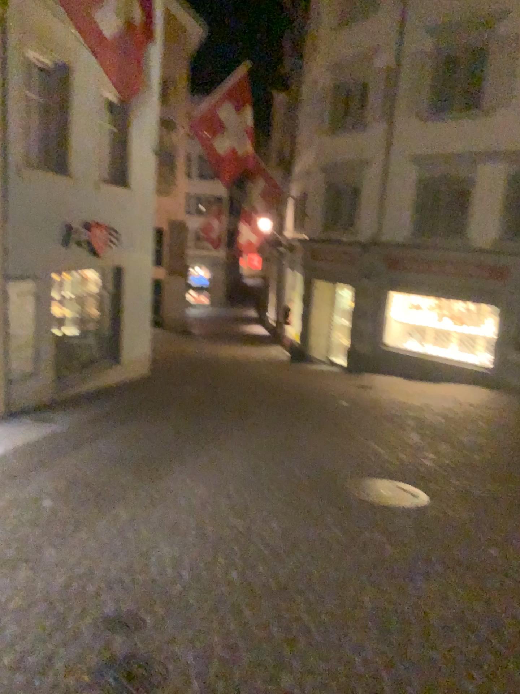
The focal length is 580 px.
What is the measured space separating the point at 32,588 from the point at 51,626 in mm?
423

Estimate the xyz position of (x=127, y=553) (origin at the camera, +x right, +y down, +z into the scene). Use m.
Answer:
(-0.83, 1.35, 3.66)

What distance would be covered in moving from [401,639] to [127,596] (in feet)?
4.70

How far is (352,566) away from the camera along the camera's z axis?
3.67 m

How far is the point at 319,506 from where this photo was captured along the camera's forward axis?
466cm

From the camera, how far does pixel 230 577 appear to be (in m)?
3.41

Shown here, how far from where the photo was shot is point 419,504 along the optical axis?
15.9ft

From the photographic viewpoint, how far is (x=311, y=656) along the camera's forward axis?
2.66 m

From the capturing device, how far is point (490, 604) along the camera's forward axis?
3.28 metres

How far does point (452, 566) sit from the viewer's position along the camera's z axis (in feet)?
12.4

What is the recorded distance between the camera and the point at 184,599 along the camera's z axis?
10.2ft

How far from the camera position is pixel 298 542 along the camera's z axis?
399cm

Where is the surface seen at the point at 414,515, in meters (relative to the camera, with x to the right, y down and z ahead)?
(1.24, 1.40, 4.62)

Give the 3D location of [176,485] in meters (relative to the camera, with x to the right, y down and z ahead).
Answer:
(-0.71, 1.24, 4.94)
